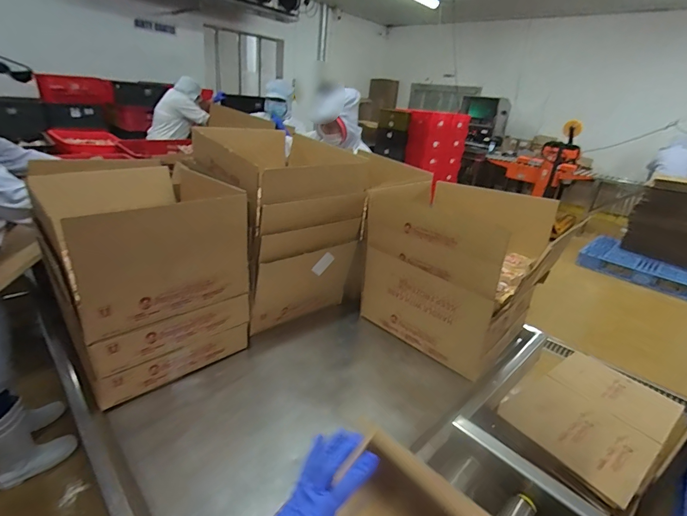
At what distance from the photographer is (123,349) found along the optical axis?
2.404 ft

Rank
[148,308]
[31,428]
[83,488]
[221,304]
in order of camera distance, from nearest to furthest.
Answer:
[148,308] → [221,304] → [83,488] → [31,428]

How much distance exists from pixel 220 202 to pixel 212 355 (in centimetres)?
39.1

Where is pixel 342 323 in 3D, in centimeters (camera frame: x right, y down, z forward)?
(-0.4, 20.5, 114.5)

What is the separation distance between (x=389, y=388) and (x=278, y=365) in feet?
0.972

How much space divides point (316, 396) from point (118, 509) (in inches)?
15.97

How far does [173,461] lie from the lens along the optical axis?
0.694 meters

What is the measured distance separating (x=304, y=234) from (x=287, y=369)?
356mm

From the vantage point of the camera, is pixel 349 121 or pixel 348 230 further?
pixel 349 121

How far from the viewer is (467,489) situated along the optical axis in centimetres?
66.6

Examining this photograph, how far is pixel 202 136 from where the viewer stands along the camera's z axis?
907 millimetres

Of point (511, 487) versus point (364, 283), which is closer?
point (511, 487)

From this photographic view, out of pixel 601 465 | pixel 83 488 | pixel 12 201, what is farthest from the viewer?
pixel 83 488

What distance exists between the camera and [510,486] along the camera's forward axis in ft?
2.147

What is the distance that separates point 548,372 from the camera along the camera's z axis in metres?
1.579

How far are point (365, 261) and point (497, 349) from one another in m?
0.446

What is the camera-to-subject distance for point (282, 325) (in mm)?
1079

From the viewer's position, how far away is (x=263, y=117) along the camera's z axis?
7.337 feet

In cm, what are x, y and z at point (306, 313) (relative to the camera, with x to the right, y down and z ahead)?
(-11.4, 17.3, 113.1)

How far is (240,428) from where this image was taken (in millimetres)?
748

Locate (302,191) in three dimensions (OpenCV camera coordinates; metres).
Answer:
(-0.099, -0.161, 0.877)

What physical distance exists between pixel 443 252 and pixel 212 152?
2.116 feet

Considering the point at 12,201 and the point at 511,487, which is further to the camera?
the point at 12,201
